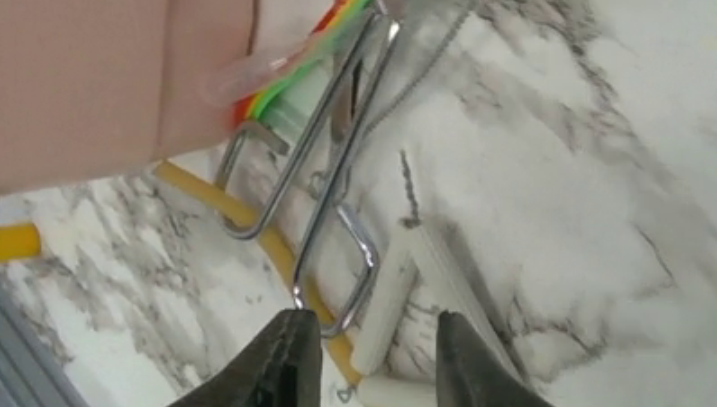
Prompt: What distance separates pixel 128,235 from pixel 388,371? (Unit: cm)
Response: 17.9 cm

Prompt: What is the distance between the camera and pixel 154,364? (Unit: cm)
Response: 38.3 cm

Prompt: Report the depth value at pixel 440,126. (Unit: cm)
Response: 22.9 cm

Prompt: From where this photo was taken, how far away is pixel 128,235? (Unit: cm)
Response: 38.4 cm

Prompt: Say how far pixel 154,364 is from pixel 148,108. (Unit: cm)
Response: 16.8 cm

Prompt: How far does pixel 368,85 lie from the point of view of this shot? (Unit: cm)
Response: 24.0 cm

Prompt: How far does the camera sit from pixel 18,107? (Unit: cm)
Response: 23.3 cm

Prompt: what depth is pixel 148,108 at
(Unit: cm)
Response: 25.9 cm

